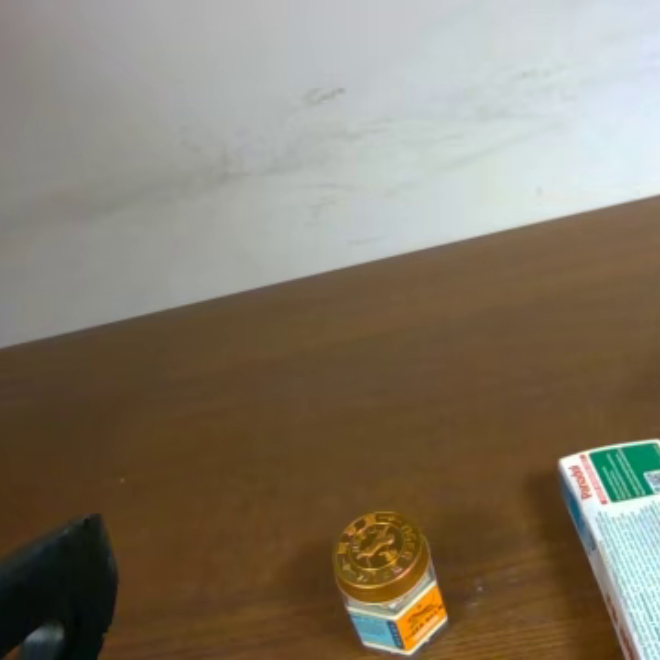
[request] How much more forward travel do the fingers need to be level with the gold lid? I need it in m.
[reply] ~0.106 meters.
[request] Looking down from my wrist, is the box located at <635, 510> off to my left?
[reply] No.
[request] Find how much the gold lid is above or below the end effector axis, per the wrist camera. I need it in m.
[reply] Down 0.113 meters.
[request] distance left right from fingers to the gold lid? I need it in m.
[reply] Left 0.010 meters.
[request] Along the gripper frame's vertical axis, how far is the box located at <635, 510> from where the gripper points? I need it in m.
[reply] Down 0.111 meters.
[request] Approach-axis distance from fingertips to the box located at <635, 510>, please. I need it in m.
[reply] ~0.127 meters.
